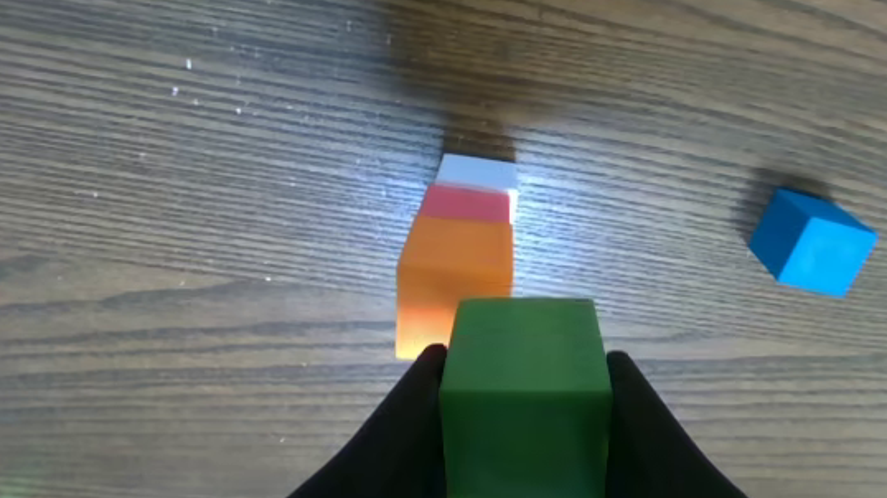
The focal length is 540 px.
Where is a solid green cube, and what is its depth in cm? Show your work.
Location: (525, 398)
Opposite edges: (441, 402), (610, 402)
Span in pixels = 610 - 441 = 169 px
Physical span ≈ 2.5 cm
Depth = focal length × physical span / span in pixels = 540 × 2.5 / 169 = 8.0 cm
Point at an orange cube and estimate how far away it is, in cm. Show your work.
Location: (454, 264)
Opposite edges: (397, 286), (509, 289)
Span in pixels = √((509 - 397)² + (289 - 286)²) = 112 px
Physical span ≈ 2.6 cm
Depth = focal length × physical span / span in pixels = 540 × 2.6 / 112 = 12.5 cm
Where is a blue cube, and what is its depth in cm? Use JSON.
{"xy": [810, 243], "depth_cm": 17.8}
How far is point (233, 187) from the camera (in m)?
0.190
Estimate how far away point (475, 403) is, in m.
0.080
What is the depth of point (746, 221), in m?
0.203
